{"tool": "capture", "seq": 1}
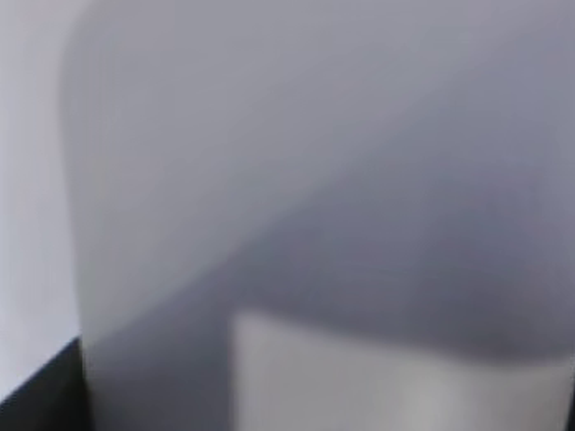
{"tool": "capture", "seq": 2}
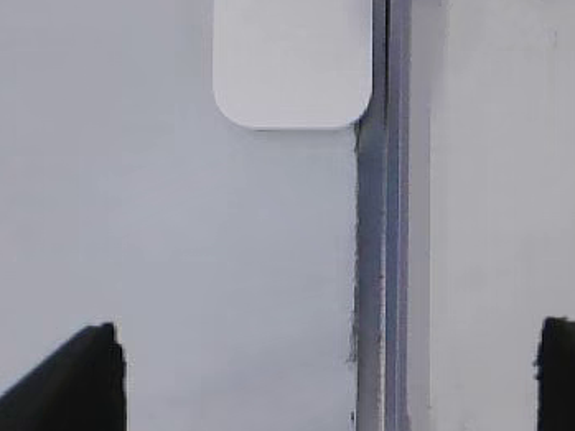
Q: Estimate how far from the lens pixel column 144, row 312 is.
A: 0.330 m
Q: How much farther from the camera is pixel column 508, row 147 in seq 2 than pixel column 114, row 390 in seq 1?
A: 0.226 m
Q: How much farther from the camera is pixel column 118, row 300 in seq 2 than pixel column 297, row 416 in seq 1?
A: 0.231 m
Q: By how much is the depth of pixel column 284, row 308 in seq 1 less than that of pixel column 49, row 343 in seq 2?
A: 0.238 m
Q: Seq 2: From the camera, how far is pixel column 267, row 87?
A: 0.308 m
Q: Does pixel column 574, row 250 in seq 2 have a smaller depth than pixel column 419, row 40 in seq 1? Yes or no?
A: no
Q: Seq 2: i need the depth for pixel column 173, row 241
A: 0.332 m
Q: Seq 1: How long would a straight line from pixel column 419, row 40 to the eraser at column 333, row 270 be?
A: 0.028 m
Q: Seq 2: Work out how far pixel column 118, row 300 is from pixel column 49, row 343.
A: 0.033 m
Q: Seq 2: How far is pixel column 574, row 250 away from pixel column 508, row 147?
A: 0.050 m
